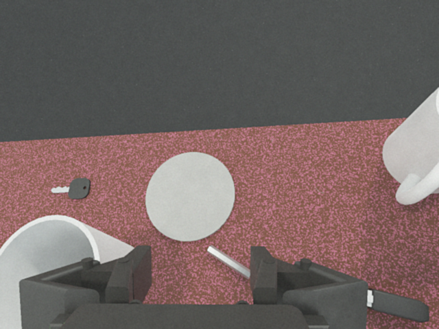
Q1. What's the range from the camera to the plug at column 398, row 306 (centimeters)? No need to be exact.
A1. 20 centimeters

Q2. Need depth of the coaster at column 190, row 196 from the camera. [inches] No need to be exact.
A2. 11 inches

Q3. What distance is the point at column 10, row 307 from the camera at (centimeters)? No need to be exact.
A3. 17 centimeters

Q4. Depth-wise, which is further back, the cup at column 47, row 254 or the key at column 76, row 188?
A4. the key

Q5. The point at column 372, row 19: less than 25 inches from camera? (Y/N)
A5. N

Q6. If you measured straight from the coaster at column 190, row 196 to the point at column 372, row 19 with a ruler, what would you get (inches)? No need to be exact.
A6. 65 inches

